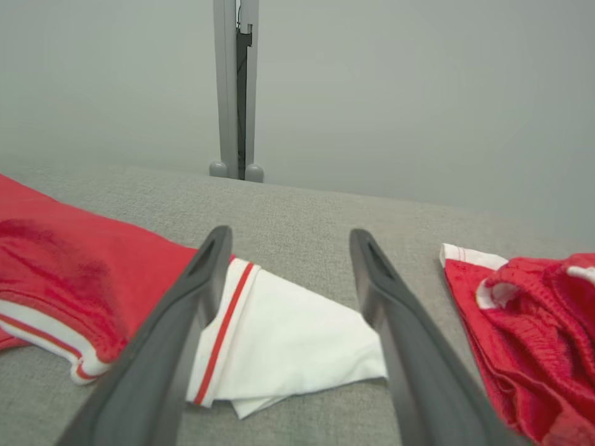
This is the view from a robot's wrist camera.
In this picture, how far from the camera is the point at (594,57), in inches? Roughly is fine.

19

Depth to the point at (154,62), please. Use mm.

537

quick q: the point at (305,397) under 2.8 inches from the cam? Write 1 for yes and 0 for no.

0

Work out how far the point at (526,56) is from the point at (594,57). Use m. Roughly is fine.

0.12

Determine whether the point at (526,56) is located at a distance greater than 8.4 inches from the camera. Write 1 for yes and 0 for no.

1

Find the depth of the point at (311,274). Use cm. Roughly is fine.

23

